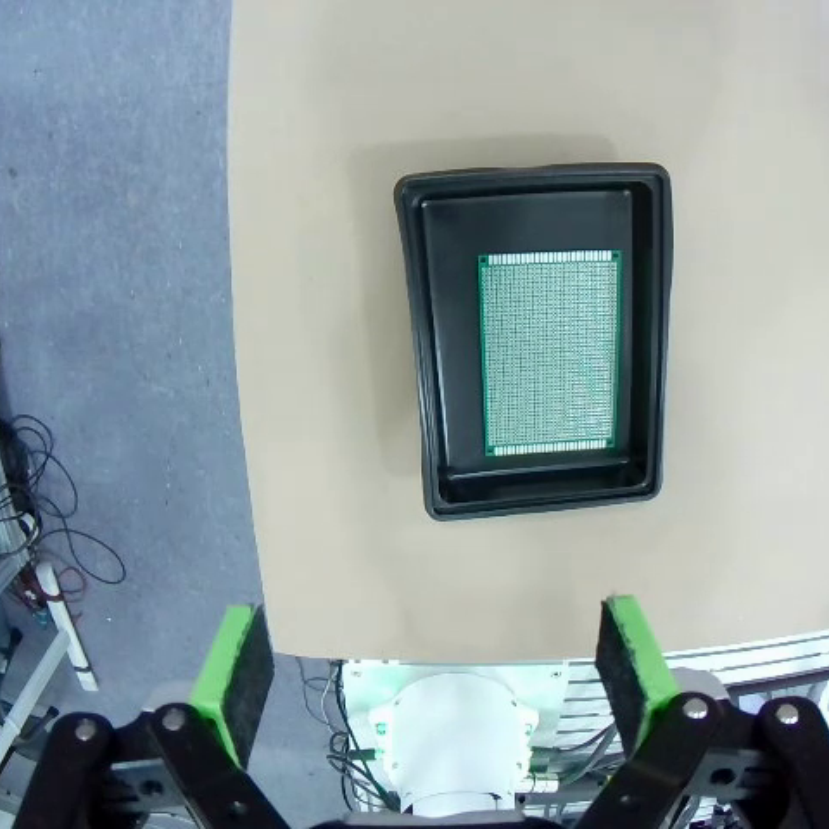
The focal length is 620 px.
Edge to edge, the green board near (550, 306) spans 8 cm.
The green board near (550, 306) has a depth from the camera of 34 cm.
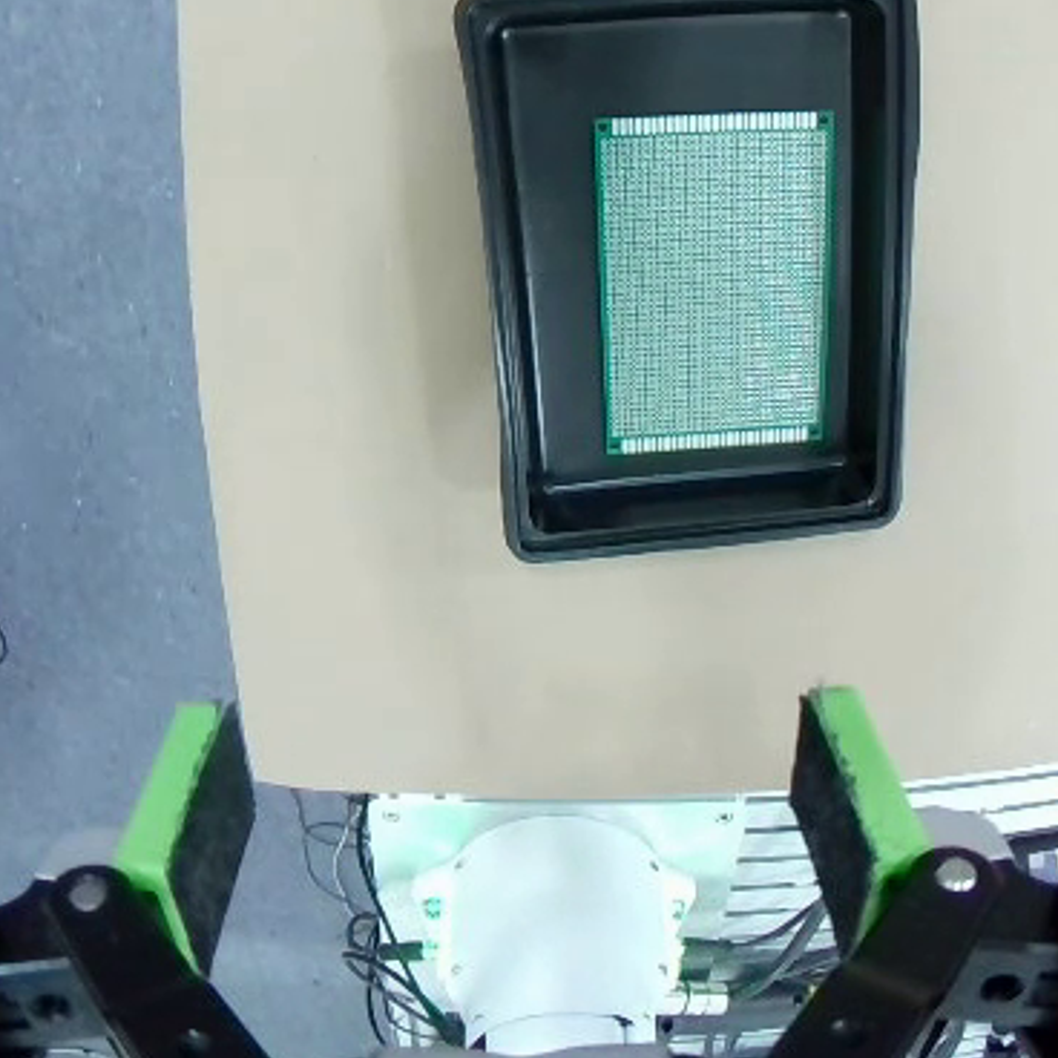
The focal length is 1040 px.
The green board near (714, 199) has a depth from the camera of 34 cm.
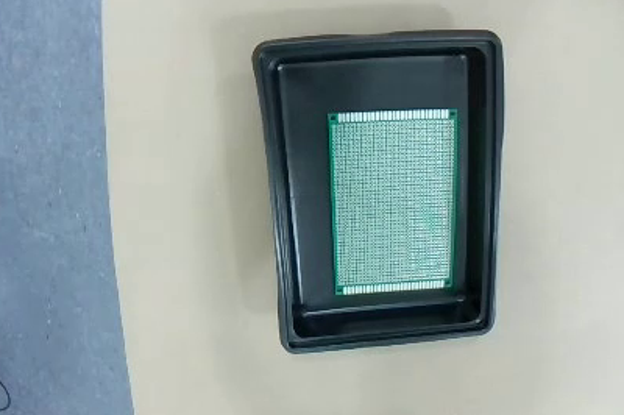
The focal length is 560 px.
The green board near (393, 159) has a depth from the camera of 34 cm.
